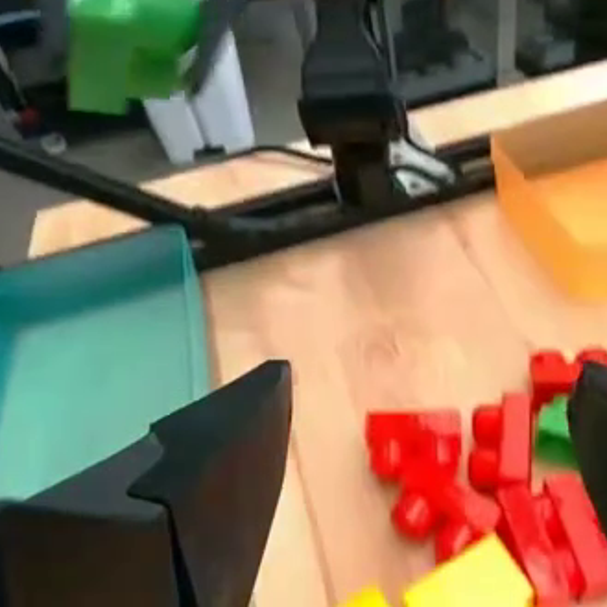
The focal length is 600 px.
I'm aiming for the green block at pixel [554, 443]: left or right from here? With respect to the fingers, the green block at pixel [554, 443] is located on the right.
Would you say the yellow block at pixel [480, 580] is left or right of the gripper? Measured against the claw, the yellow block at pixel [480, 580] lies right.
How far forward, along the gripper's axis, is the yellow block at pixel [480, 580] from the tips of the jaws? Roughly is fine. Measured along the approach axis, the fingertips are short of the yellow block at pixel [480, 580] by 15 cm.
